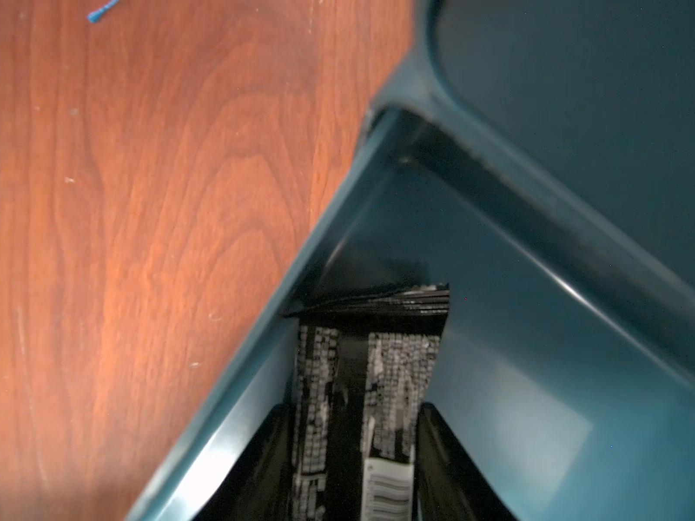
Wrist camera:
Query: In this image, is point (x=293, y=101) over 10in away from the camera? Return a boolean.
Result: false
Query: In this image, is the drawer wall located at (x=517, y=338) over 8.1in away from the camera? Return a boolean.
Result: false
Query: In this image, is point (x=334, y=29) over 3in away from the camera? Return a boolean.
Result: true
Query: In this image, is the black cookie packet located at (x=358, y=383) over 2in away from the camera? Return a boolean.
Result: true
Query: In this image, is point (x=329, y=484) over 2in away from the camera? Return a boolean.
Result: true
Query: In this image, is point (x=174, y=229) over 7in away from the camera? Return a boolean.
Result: false
